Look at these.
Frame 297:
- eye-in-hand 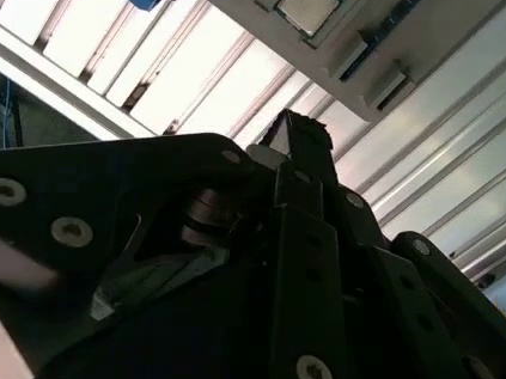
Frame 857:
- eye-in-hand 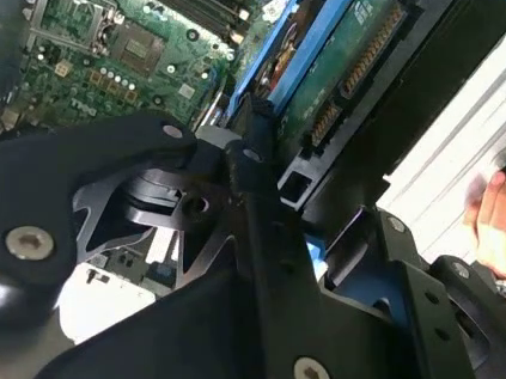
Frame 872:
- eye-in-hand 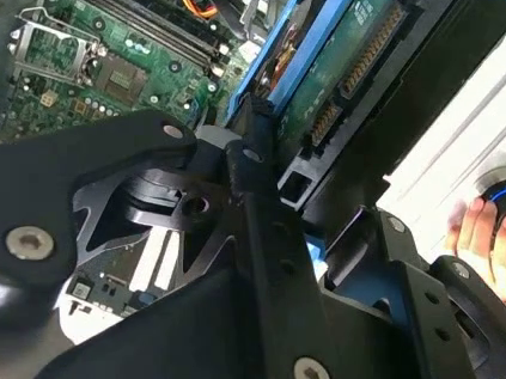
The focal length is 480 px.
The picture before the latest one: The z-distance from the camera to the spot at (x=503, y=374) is 10 centimeters.
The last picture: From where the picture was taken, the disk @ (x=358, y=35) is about 12 centimeters away.
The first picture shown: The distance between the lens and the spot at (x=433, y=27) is 33 centimeters.
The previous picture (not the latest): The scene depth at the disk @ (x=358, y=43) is 12 centimeters.
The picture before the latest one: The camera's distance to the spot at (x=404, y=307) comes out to 9 centimeters.
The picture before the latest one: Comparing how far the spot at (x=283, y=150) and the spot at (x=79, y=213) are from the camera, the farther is the spot at (x=283, y=150).
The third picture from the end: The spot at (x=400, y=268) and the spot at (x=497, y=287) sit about 38 centimeters from each other.
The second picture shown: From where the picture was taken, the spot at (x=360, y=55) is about 12 centimeters away.
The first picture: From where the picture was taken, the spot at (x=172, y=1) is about 34 centimeters away.
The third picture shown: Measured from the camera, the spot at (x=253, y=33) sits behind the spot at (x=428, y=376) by 27 centimeters.
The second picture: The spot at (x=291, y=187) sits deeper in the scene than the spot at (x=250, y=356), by 7 centimeters.
